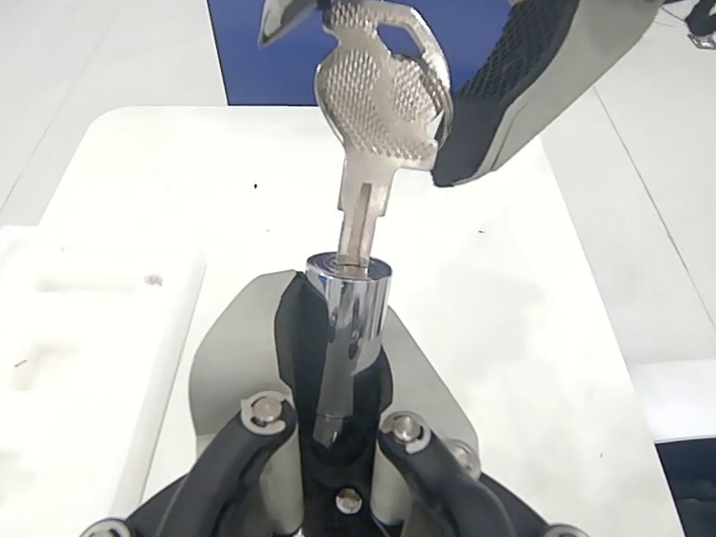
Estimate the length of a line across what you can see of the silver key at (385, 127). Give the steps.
Real span: about 2.3 cm
Edge pixels: (336, 134), (449, 119)
Span in the image = sqrt((449 - 336)^2 + (134 - 119)^2) = 114 px
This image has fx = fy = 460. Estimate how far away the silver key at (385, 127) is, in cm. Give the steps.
Depth = focal length * real span / span in the image = 460 * 2.3 / 114 = 9.3 cm
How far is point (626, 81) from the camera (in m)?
1.810
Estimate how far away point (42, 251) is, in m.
0.434
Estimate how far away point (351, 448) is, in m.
0.108
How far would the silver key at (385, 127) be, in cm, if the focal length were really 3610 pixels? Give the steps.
Depth = focal length * real span / span in the image = 3610 * 2.3 / 114 = 72.8 cm
